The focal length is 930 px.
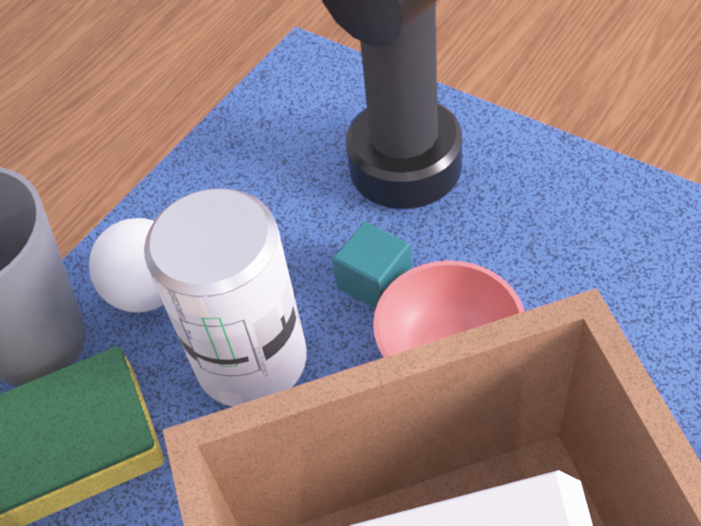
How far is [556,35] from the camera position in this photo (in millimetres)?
1662

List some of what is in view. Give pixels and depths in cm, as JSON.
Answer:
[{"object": "ball", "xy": [123, 267], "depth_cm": 53.4}]

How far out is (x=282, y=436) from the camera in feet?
1.326

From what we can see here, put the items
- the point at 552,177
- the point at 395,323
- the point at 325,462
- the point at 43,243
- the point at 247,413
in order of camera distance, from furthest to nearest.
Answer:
1. the point at 552,177
2. the point at 395,323
3. the point at 43,243
4. the point at 325,462
5. the point at 247,413

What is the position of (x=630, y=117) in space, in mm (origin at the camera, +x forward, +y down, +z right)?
(1531, -240, 461)

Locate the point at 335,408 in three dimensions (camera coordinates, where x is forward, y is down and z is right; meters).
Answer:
(0.400, 0.062, -0.007)

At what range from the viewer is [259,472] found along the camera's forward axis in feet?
1.393

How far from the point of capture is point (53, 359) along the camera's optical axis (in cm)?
53.8

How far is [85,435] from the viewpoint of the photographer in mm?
498

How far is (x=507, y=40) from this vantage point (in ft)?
5.464

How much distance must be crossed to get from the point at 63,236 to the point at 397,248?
41.68 inches

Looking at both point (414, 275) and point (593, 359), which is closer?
point (593, 359)

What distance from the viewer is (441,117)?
0.604 meters

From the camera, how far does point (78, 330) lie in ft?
1.811

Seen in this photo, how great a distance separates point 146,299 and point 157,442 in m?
0.085

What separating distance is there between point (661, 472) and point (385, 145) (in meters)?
0.280

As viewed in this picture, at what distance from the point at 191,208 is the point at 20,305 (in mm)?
107

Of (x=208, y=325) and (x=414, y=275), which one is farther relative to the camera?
(x=414, y=275)
